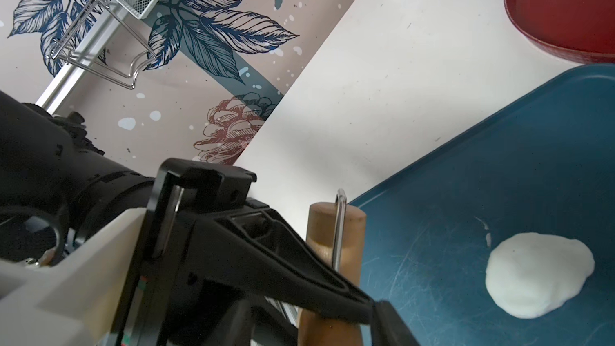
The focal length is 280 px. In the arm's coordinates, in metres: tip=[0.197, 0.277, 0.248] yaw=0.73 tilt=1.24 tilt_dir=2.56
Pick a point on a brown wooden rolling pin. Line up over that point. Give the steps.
Brown wooden rolling pin: at (321, 250)
Going straight down, the gripper lands at: (344, 325)
Gap right in the picture ≈ -0.017 m
Gap up in the picture ≈ 0.035 m
Picture right, in the arm's axes = (cos(yaw), sin(yaw)) = (cos(0.73), sin(0.73)) = (0.745, 0.667)
Picture up, in the arm's axes = (-sin(yaw), cos(yaw)) = (-0.667, 0.745)
Move = gap right × picture right + gap up × picture up = -0.017 × (0.745, 0.667) + 0.035 × (-0.667, 0.745) = (-0.036, 0.015) m
Target = tip + move = (0.197, 0.277) + (-0.036, 0.015) = (0.161, 0.292) m
Length of the move = √((-0.036)² + 0.015²) = 0.039 m
Lined up before moving (within 0.02 m)? 0.039 ≥ 0.02, so no
